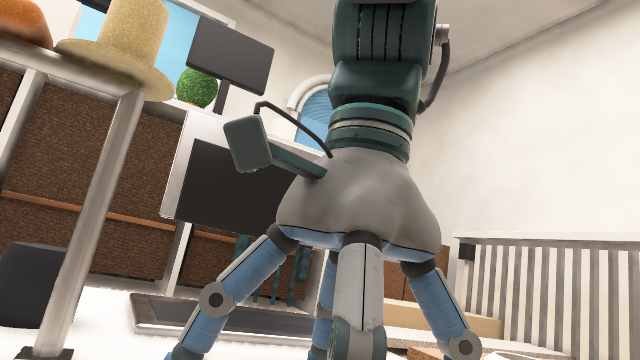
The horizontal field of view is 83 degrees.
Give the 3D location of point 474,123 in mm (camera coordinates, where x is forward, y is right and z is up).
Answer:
(2762, 1183, 433)

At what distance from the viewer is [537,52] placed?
2456 millimetres

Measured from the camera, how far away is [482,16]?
2.445 meters

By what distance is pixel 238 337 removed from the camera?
1.764 ft

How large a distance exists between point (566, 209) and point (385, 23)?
2.235 m

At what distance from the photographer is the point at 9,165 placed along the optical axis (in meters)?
1.194

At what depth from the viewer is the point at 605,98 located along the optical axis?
2001mm

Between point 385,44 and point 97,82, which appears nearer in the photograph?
point 385,44

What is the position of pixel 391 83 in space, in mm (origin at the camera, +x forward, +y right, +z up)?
(236, 47, 63)

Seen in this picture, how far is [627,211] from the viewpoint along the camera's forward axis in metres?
1.770

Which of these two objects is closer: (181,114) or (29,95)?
(29,95)

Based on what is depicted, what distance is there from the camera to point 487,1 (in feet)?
7.594

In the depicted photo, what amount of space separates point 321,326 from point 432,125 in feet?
10.164

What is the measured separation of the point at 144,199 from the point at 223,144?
0.625 meters

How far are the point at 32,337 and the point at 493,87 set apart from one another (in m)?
2.944

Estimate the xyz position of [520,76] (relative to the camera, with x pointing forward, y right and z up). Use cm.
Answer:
(252.0, 140.1, 72.3)

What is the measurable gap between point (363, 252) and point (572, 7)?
280.2 cm

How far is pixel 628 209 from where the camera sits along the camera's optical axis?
5.804 ft

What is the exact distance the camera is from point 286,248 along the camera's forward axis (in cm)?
22.8

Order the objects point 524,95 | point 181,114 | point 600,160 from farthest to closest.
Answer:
point 524,95
point 600,160
point 181,114

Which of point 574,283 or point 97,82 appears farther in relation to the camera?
point 574,283

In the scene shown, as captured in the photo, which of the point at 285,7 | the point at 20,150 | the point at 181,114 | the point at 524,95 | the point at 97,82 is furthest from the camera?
the point at 285,7

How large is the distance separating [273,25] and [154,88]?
2670 millimetres
